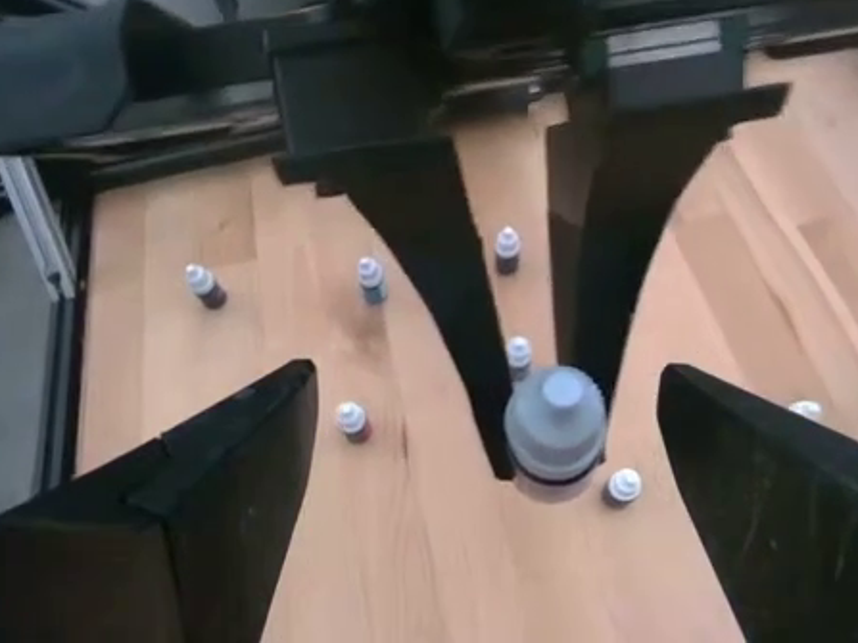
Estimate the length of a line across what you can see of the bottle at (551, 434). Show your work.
Physical span ≈ 1.7 cm
Edges: (505, 434), (605, 434)
Span in pixels = 605 − 505 = 100 px
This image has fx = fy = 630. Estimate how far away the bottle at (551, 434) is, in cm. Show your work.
Depth = focal length × physical span / span in pixels = 630 × 1.7 / 100 = 10.7 cm
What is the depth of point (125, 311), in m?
0.501
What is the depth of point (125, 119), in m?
0.098
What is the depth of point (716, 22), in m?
0.105
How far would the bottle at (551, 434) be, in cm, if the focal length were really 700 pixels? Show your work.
Depth = focal length × physical span / span in pixels = 700 × 1.7 / 100 = 11.9 cm
